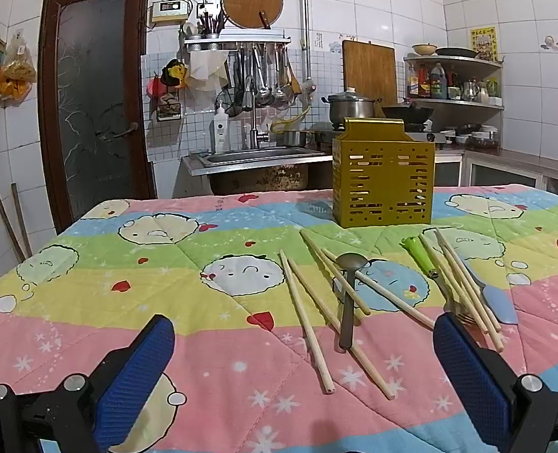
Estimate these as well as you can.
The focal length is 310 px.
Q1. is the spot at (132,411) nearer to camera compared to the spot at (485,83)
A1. yes

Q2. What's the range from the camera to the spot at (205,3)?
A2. around 139 cm

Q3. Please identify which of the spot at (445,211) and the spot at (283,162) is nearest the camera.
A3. the spot at (445,211)

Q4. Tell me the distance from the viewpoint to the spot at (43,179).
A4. around 138 cm

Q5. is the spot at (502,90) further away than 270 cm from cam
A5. no

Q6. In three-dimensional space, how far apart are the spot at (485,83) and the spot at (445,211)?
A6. around 201 cm

